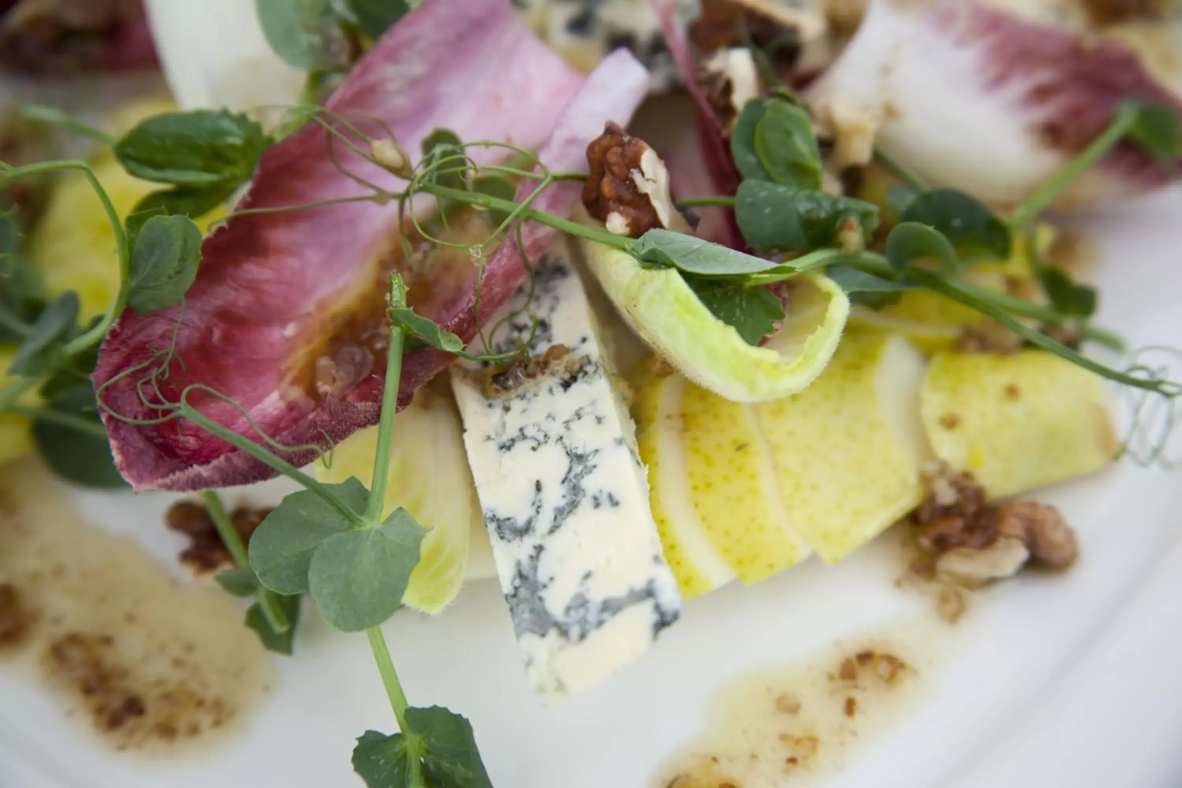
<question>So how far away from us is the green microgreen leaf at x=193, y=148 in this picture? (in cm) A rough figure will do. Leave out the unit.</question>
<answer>21</answer>
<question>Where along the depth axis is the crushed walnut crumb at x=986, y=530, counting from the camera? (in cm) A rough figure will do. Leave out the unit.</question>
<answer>21</answer>
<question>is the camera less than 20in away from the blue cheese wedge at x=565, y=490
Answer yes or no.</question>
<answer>yes</answer>
